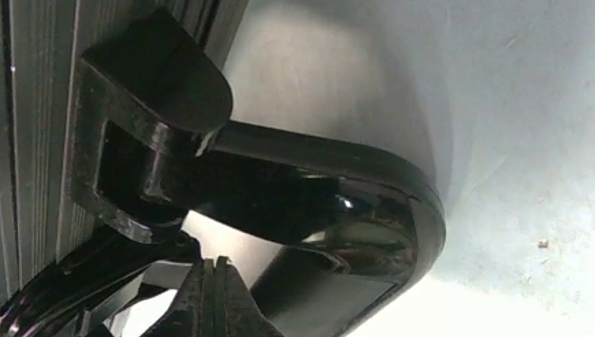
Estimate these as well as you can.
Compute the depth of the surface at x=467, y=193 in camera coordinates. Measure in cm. 11.5 centimeters from the camera.
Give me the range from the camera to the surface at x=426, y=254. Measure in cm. 11.3 centimeters, roughly.
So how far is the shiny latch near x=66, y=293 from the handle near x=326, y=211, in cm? Somewhere around 6.3 centimeters.
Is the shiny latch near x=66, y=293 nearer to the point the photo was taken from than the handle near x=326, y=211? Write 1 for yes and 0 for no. 0
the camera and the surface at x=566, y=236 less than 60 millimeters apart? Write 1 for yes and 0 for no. 0
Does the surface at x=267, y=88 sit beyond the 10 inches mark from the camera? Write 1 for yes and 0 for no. 0
